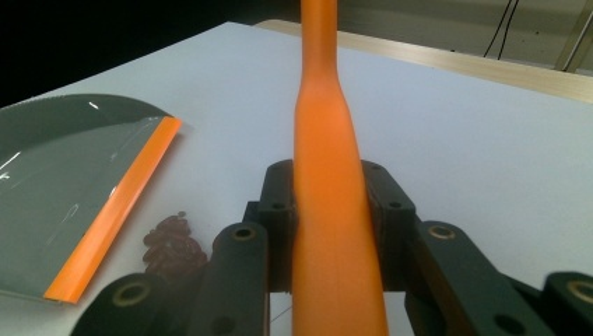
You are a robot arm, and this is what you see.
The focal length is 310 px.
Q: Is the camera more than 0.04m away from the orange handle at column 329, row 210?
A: yes
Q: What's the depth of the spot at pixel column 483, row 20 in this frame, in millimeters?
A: 1154mm
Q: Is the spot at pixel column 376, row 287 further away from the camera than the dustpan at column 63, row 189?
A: no
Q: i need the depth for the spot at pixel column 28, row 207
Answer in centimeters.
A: 23.6cm
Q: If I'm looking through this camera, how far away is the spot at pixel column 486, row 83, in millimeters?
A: 305mm
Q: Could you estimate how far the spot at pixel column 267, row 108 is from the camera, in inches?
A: 12.5in
